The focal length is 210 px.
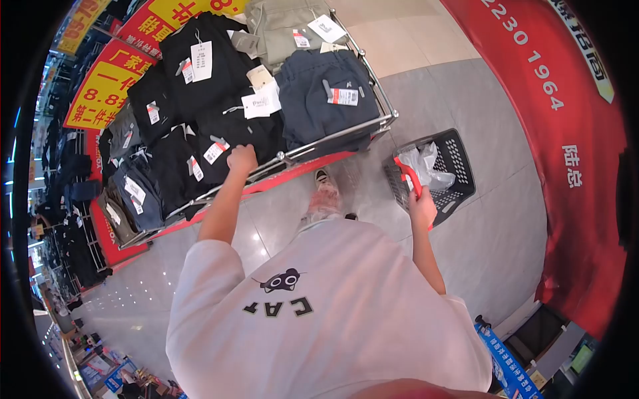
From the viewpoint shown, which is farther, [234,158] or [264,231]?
[264,231]

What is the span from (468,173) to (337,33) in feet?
3.090

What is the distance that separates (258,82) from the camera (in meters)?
0.579

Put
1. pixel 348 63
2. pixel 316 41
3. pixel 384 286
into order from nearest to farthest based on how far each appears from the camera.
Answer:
1. pixel 384 286
2. pixel 348 63
3. pixel 316 41

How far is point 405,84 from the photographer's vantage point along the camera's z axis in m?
1.342

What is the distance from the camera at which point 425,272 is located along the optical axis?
0.432m

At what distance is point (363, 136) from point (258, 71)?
424 mm

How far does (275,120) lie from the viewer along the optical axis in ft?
1.983

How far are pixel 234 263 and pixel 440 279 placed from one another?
1.475ft

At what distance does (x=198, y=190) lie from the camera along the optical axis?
62.8 centimetres

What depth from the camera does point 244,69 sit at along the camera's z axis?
517mm

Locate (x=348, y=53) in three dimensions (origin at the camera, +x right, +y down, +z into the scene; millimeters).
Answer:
(80, -431, 491)

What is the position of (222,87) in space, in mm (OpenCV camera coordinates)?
(-311, -350, 519)

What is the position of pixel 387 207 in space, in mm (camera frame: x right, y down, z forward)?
(469, 61, 1398)

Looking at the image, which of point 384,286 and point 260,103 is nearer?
point 384,286

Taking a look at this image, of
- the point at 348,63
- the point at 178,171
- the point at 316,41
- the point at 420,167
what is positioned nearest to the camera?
the point at 348,63

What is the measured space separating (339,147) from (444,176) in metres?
0.805

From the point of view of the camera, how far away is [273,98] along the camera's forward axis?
1.955ft

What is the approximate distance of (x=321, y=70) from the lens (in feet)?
1.658

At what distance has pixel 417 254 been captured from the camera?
19.22 inches

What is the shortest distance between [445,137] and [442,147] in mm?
90

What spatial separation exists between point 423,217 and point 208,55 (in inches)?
33.67
